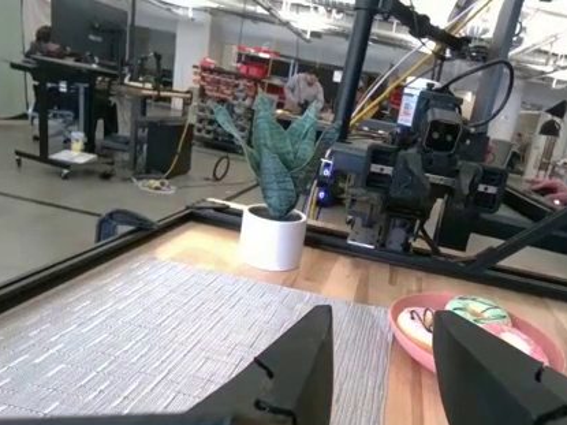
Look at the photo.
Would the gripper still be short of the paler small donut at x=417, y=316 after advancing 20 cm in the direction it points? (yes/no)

yes

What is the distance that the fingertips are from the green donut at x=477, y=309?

The green donut at x=477, y=309 is located 43.3 cm from the end effector's fingertips.

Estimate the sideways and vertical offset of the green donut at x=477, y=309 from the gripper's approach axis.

To line the gripper up with the green donut at x=477, y=309 in its own frame, it should move 13.8 cm to the right and 18.6 cm down.

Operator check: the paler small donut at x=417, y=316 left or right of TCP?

To reach the paler small donut at x=417, y=316, the hand has to go right.

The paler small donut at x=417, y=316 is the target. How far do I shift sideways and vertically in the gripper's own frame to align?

To center the paler small donut at x=417, y=316 on the tool axis, the gripper moves 6.2 cm to the right and 17.7 cm down.

